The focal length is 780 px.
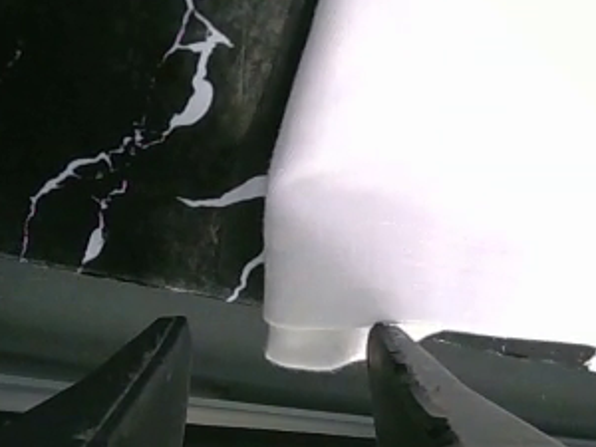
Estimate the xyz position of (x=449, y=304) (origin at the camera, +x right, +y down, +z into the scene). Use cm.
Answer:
(3.4, 1.8, 17.5)

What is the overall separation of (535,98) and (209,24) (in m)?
0.072

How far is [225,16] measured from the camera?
131mm

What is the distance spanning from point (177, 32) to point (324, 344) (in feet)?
0.240

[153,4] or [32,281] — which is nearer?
[153,4]

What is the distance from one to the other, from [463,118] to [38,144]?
0.269 feet

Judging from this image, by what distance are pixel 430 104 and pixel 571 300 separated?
72 millimetres

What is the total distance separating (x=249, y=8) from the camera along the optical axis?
13.2 cm

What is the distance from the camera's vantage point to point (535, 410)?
23.7cm

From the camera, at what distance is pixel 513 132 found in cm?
16.4

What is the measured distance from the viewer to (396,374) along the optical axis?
0.412 feet

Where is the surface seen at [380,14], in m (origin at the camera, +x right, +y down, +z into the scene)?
(0.015, -0.037, 0.139)

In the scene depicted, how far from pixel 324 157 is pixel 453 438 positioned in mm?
69

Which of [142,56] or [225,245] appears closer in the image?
[142,56]

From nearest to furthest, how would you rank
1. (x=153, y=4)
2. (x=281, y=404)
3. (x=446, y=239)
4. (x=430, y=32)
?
(x=153, y=4) → (x=430, y=32) → (x=446, y=239) → (x=281, y=404)

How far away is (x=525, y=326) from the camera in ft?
0.618

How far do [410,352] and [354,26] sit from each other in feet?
0.189

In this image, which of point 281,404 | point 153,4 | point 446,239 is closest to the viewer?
point 153,4

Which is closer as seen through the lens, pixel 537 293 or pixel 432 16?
pixel 432 16

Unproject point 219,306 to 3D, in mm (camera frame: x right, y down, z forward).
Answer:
(-17, 18, 166)

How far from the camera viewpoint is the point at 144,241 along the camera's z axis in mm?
148

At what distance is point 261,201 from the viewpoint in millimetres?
154

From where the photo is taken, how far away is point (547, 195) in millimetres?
175
